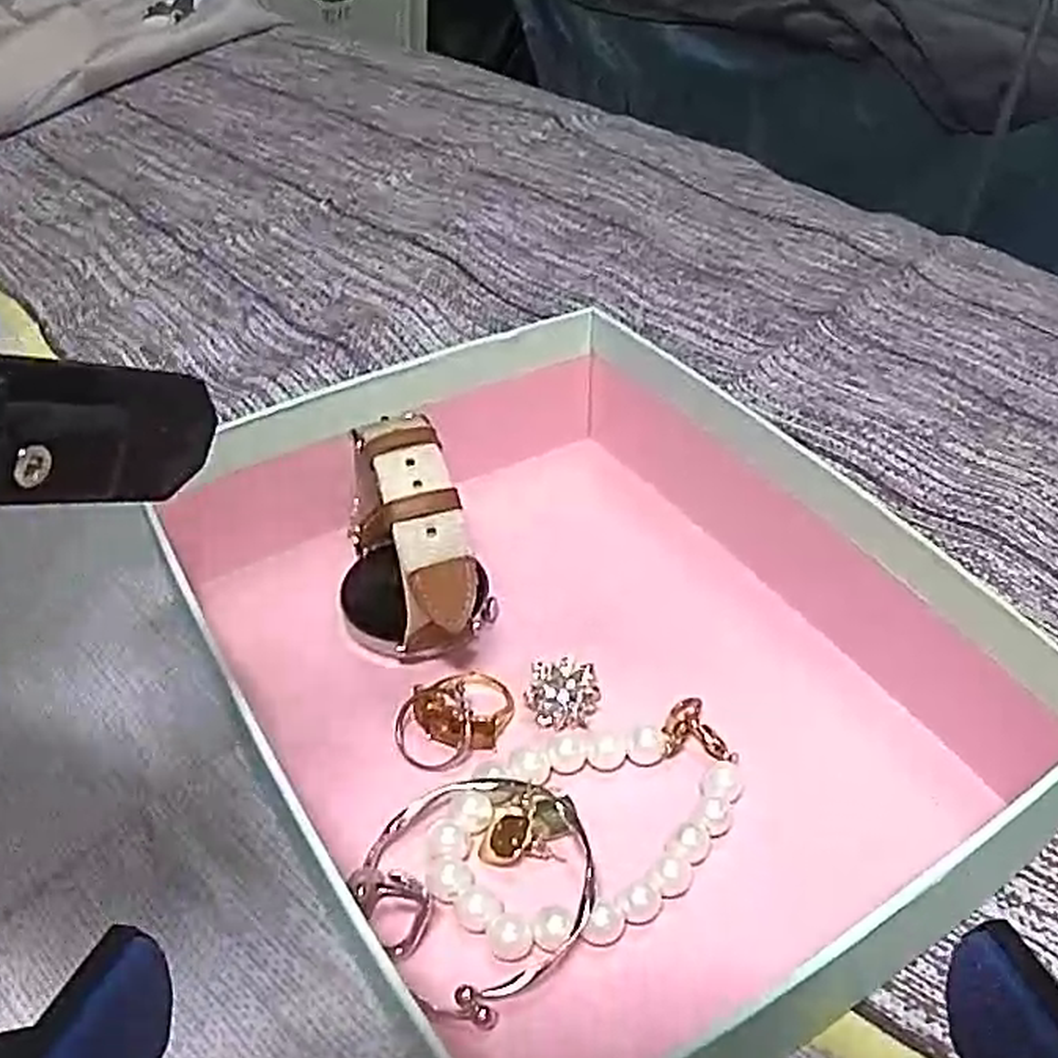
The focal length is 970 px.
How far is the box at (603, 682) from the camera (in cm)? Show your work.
Real span ≈ 15.8 cm
Edges: (316, 863), (882, 508)
Span in pixels = sqrt((882 - 316)^2 + (863 - 508)^2) = 668 px
Depth = focal length * real span / span in pixels = 970 * 15.8 / 668 = 22.9 cm
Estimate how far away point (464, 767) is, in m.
0.230
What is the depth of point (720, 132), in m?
1.073
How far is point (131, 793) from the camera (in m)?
0.220
